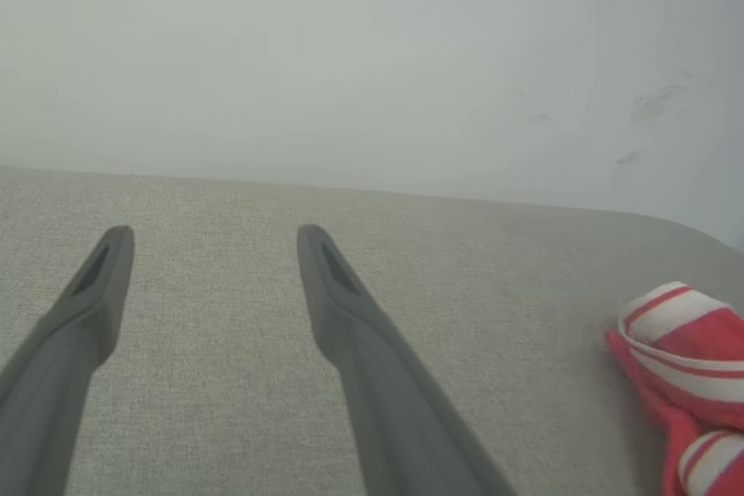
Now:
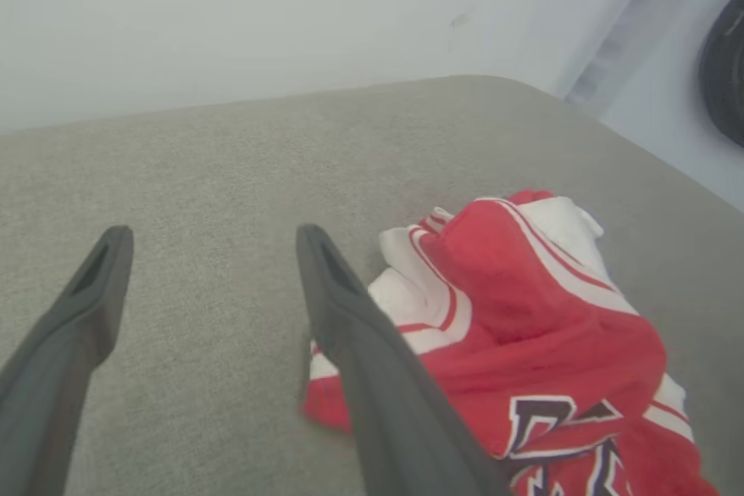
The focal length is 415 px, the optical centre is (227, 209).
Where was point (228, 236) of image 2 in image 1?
[400, 305]
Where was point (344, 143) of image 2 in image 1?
[512, 249]
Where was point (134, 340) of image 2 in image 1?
[314, 372]
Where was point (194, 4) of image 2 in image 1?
[367, 104]
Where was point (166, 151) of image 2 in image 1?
[337, 220]
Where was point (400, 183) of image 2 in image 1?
[576, 298]
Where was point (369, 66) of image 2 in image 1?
[524, 188]
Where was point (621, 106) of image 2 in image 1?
out of view
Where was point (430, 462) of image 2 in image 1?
on the gripper
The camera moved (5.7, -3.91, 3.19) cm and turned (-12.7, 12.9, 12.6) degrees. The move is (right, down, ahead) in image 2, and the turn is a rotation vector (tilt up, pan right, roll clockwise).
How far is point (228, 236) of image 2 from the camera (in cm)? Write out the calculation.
Same point in image 1: (400, 305)
Lens distortion: small
Without the rotation = (400, 305) rotated by (12.7, -12.9, -12.6) degrees = (302, 182)
Disparity in x = 302 - 228 = 74 px
Pixels from centre = 302 - 227 = 75 px
Depth = (focal length * move right - pixels from centre * move ahead) / disparity = (415 * 5.7 - 75 * 3.19) / 74 = (2365.5 - 239.25) / 74 = 2126.25 / 74 = 28.7 cm
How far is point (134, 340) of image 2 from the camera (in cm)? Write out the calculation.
Same point in image 1: (314, 372)
Lens distortion: small
Without the rotation = (314, 372) rotated by (12.7, -12.9, -12.6) degrees = (239, 259)
Disparity in x = 239 - 134 = 105 px
Pixels from centre = 239 - 227 = 12 px
Depth = (focal length * move right - pixels from centre * move ahead) / disparity = (415 * 5.7 - 12 * 3.19) / 105 = (2365.5 - 38.28) / 105 = 2327.22 / 105 = 22.2 cm
